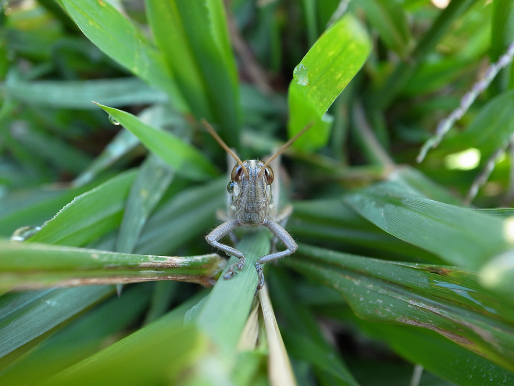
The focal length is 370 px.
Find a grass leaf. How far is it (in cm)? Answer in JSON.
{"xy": [325, 79], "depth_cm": 5.8}
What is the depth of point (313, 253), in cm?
7.0
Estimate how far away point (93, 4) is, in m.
0.061
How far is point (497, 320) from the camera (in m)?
0.047
